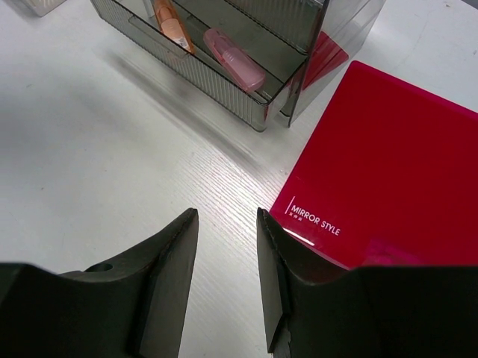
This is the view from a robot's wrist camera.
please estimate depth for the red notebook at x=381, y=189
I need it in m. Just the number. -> 0.312
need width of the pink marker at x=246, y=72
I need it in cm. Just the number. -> 2.6
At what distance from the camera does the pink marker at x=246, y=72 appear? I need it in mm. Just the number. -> 286
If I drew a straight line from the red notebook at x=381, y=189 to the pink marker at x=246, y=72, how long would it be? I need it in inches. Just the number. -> 7.4
